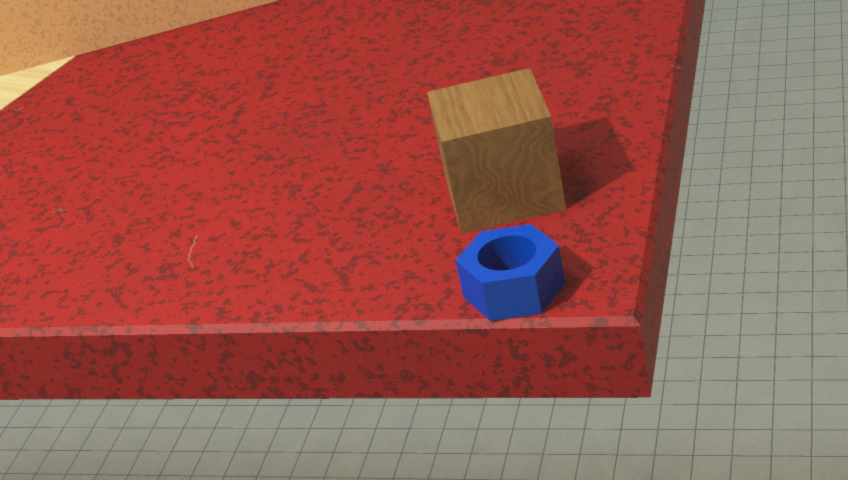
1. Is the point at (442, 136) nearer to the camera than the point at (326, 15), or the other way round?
the point at (442, 136)
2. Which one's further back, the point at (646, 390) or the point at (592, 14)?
the point at (592, 14)
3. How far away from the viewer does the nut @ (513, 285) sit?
approx. 405 mm
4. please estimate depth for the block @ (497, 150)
approx. 438 mm
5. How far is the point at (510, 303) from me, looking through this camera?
approx. 408 mm
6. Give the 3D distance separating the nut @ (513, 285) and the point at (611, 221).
approx. 52 mm
